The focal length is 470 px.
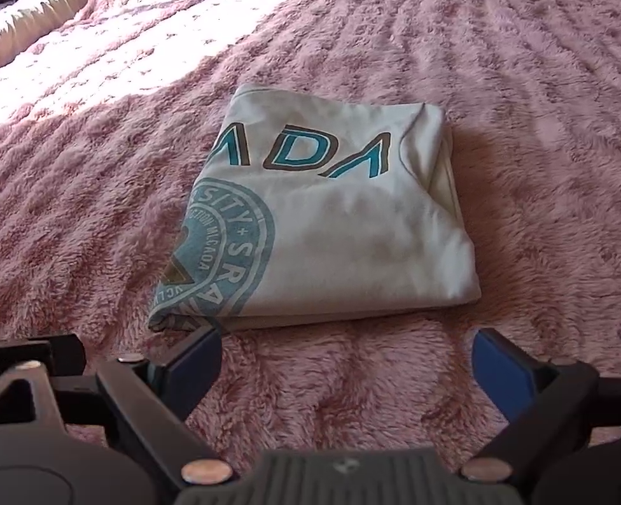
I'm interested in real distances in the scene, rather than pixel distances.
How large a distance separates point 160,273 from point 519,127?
41.2 centimetres

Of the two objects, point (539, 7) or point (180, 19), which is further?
point (180, 19)

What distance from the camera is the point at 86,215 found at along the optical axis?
1.626 ft

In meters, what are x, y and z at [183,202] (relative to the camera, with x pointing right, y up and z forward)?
(-0.133, 0.050, 0.485)

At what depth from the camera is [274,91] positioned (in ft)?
1.863

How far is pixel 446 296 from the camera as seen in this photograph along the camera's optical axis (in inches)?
12.64

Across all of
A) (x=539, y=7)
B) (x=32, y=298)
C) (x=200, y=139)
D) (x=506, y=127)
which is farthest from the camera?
(x=539, y=7)

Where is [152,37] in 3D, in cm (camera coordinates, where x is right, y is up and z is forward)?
(-37.4, 48.9, 98.1)

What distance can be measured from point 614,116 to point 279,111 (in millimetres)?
408

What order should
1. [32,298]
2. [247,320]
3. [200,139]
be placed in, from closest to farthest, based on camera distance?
1. [247,320]
2. [32,298]
3. [200,139]

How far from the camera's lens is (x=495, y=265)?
35.2cm

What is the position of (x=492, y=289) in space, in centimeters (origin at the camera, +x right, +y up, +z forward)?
(13.5, -2.9, 33.7)

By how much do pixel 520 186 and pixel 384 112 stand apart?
0.183 metres

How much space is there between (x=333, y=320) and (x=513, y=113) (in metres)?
0.349

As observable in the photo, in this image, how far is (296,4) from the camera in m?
1.003

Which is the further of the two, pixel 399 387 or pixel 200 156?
pixel 200 156

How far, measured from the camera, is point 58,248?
0.459 metres

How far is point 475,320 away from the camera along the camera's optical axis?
325 mm

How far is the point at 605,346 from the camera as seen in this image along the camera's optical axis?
0.281m

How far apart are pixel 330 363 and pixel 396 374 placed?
0.148 feet

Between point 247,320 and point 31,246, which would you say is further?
point 31,246

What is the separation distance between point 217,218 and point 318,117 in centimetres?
20.5

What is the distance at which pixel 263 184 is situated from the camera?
0.438 m
